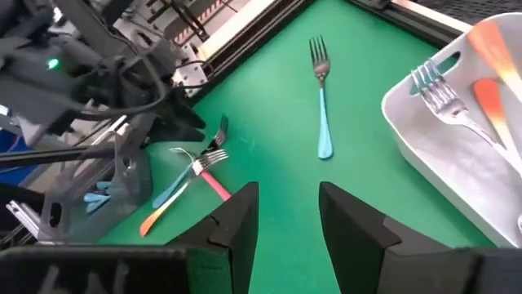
**If I widen the canvas only on the side where the blue handle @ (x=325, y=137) lies relative to the gripper, do I extend the left or right edge?**
Right

**From the camera's view, to which side is the gripper displaced from the blue handle, right or left?**
Left

